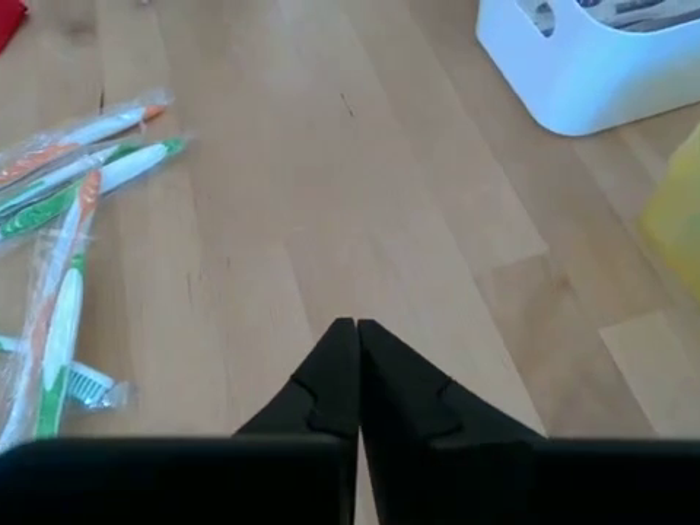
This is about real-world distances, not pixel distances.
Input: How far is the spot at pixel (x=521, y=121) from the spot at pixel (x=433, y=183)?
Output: 0.077 meters
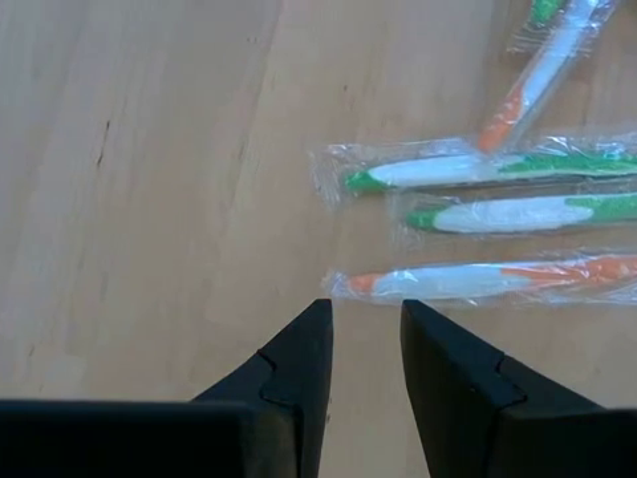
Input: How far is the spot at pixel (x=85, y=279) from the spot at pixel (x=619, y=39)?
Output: 0.255 meters
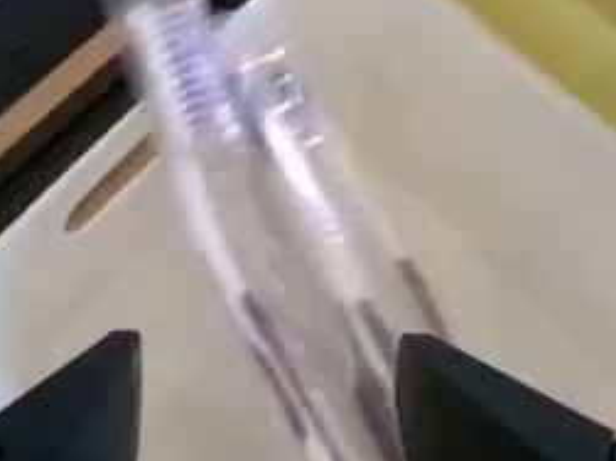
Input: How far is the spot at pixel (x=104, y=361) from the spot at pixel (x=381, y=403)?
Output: 0.125 meters
